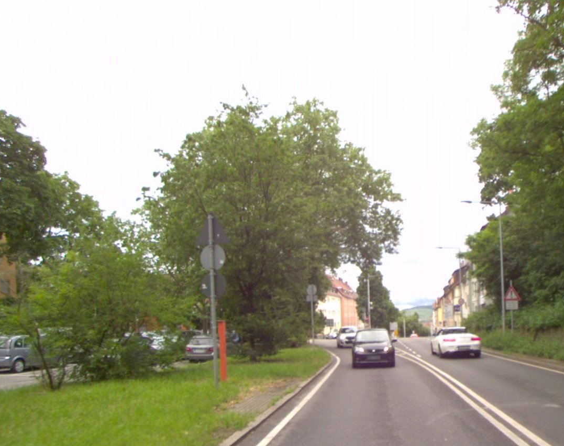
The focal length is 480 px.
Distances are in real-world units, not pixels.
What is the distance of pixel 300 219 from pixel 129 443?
14.6 meters

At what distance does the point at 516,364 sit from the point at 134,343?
1243cm

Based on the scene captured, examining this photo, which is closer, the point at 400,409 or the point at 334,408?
the point at 400,409

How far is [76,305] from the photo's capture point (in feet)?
47.6

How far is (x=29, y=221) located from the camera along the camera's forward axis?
36.2 meters

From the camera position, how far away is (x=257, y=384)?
1278 centimetres

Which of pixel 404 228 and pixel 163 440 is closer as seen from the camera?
pixel 163 440

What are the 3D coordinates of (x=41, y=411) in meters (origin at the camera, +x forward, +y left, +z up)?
(9.22, 4.26, -3.45)

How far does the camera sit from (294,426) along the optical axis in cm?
762

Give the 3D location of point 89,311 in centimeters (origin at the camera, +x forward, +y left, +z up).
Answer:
(1492, 530, -263)

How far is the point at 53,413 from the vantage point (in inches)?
351

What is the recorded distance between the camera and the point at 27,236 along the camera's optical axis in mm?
40365

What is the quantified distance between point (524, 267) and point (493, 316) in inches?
188

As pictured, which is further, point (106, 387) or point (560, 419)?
point (106, 387)

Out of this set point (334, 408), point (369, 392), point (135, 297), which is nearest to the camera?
point (334, 408)

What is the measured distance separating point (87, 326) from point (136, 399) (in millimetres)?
4151

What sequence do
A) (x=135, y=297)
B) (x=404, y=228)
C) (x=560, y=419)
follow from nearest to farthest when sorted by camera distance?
(x=560, y=419) < (x=135, y=297) < (x=404, y=228)

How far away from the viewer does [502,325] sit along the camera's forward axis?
87.5 ft

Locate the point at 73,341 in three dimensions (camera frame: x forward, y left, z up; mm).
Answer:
(12493, 4883, -2940)

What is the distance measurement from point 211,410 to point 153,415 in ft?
3.93

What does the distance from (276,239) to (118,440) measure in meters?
14.2

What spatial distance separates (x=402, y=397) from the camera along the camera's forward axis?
384 inches

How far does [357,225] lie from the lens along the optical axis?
3284 cm
